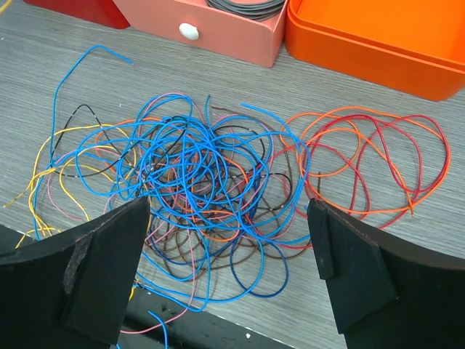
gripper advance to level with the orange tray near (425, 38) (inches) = 9
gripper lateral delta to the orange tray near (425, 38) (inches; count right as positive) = 8
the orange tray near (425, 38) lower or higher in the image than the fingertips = higher
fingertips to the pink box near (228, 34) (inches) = 8
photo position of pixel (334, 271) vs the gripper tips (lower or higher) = lower
